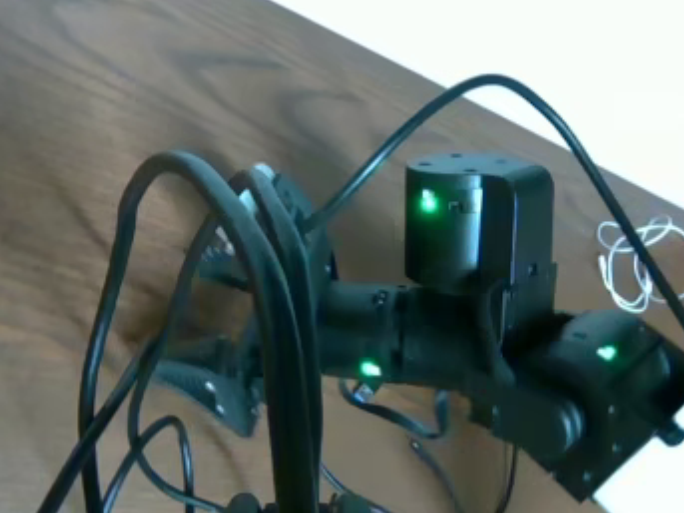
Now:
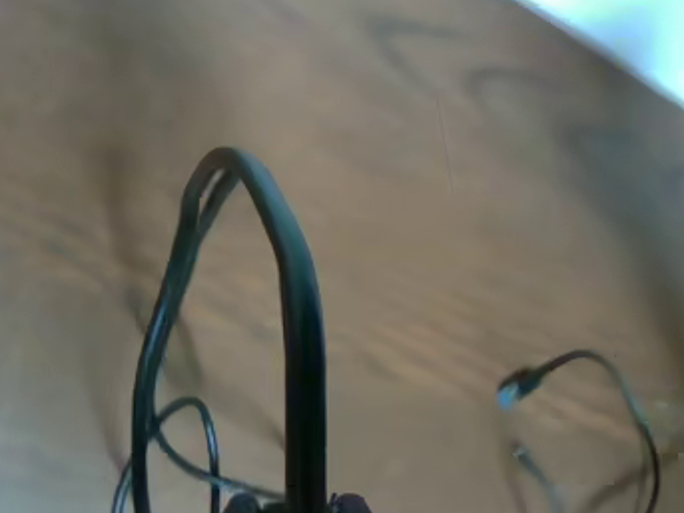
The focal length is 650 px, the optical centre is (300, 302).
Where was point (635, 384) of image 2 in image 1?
hidden
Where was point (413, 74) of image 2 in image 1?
[227, 102]
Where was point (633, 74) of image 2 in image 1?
[431, 83]
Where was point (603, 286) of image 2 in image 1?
hidden
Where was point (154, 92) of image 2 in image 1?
out of view
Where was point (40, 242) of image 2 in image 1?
out of view
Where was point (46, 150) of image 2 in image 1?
out of view
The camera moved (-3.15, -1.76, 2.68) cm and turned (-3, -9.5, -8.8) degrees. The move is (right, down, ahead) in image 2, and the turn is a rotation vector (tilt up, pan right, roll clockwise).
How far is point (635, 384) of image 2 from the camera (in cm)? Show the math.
In image 1: hidden, so can't triangulate
Estimated depth ≈ 56.2 cm
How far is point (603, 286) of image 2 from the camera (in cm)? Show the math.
In image 1: hidden, so can't triangulate
Estimated depth ≈ 55.9 cm
